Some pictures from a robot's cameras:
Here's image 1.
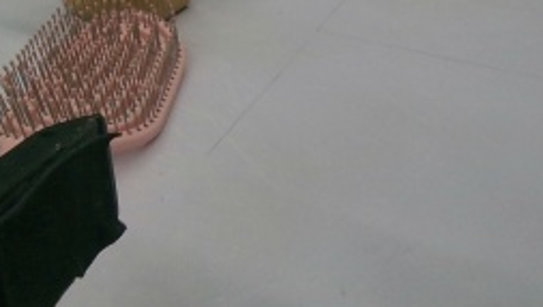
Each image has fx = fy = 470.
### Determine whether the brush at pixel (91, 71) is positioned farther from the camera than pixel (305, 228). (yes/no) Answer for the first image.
Yes.

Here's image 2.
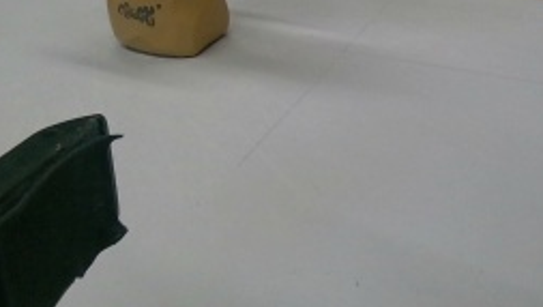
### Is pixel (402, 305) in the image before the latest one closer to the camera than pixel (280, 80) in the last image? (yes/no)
Yes.

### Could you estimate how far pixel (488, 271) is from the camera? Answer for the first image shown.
0.158 meters.

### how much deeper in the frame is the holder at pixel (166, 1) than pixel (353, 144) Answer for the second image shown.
0.066 meters.

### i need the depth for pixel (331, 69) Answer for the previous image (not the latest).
0.259 meters.

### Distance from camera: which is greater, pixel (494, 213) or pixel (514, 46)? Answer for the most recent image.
Pixel (514, 46).

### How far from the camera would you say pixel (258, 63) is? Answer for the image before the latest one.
0.265 meters.

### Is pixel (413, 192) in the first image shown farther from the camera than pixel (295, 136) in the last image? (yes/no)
No.

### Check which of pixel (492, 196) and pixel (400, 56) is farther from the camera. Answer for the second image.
Pixel (400, 56).

